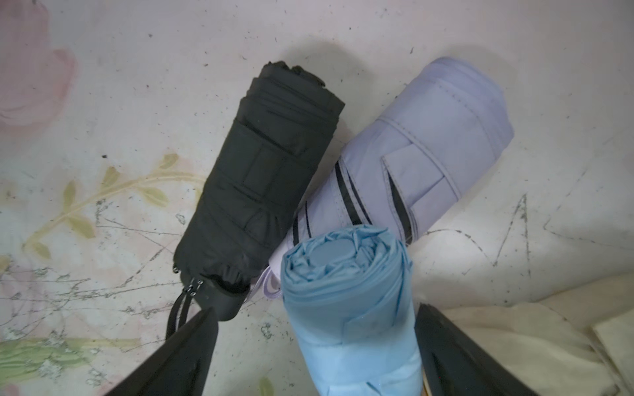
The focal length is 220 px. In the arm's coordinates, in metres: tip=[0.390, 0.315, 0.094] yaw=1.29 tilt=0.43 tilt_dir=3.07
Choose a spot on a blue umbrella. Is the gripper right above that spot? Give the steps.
Blue umbrella: at (349, 308)
Where the gripper would land: (315, 320)
Gap right in the picture ~ 0.014 m
Gap up in the picture ~ 0.009 m
Picture right, in the arm's axes = (cos(yaw), sin(yaw)) = (cos(1.29), sin(1.29)) = (0.277, 0.961)
Picture up, in the arm's axes = (-sin(yaw), cos(yaw)) = (-0.961, 0.277)
Move = gap right * picture right + gap up * picture up = 0.014 * (0.277, 0.961) + 0.009 * (-0.961, 0.277) = (-0.005, 0.016) m
New position = tip + move = (0.390, 0.315) + (-0.005, 0.016) = (0.385, 0.331) m
Distance to move = sqrt((-0.005)**2 + 0.016**2) = 0.017 m
Lined up (within 0.02 m)? 0.017 < 0.02, so yes
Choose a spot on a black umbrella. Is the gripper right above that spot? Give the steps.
Black umbrella: at (261, 178)
Where the gripper would land: (315, 320)
Gap right in the picture ~ -0.033 m
Gap up in the picture ~ 0.057 m
Picture right, in the arm's axes = (cos(yaw), sin(yaw)) = (cos(1.29), sin(1.29)) = (0.277, 0.961)
Picture up, in the arm's axes = (-sin(yaw), cos(yaw)) = (-0.961, 0.277)
Move = gap right * picture right + gap up * picture up = -0.033 * (0.277, 0.961) + 0.057 * (-0.961, 0.277) = (-0.064, -0.016) m
New position = tip + move = (0.390, 0.315) + (-0.064, -0.016) = (0.326, 0.299) m
Distance to move = sqrt((-0.064)**2 + (-0.016)**2) = 0.066 m
Lined up (within 0.02 m)? 0.066 >= 0.02, so no
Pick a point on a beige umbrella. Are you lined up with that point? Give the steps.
Beige umbrella: at (508, 329)
Where the gripper would land: (315, 320)
Gap right in the picture ~ 0.104 m
Gap up in the picture ~ -0.020 m
Picture right, in the arm's axes = (cos(yaw), sin(yaw)) = (cos(1.29), sin(1.29)) = (0.277, 0.961)
Picture up, in the arm's axes = (-sin(yaw), cos(yaw)) = (-0.961, 0.277)
Move = gap right * picture right + gap up * picture up = 0.104 * (0.277, 0.961) + (-0.020) * (-0.961, 0.277) = (0.048, 0.094) m
New position = tip + move = (0.390, 0.315) + (0.048, 0.094) = (0.438, 0.409) m
Distance to move = sqrt(0.048**2 + 0.094**2) = 0.106 m
Lined up (within 0.02 m)? 0.106 >= 0.02, so no
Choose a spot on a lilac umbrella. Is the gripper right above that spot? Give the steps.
Lilac umbrella: at (429, 137)
Where the gripper would land: (315, 320)
Gap right in the picture ~ 0.057 m
Gap up in the picture ~ 0.078 m
Picture right, in the arm's axes = (cos(yaw), sin(yaw)) = (cos(1.29), sin(1.29)) = (0.277, 0.961)
Picture up, in the arm's axes = (-sin(yaw), cos(yaw)) = (-0.961, 0.277)
Move = gap right * picture right + gap up * picture up = 0.057 * (0.277, 0.961) + 0.078 * (-0.961, 0.277) = (-0.059, 0.076) m
New position = tip + move = (0.390, 0.315) + (-0.059, 0.076) = (0.331, 0.391) m
Distance to move = sqrt((-0.059)**2 + 0.076**2) = 0.096 m
Lined up (within 0.02 m)? 0.096 >= 0.02, so no
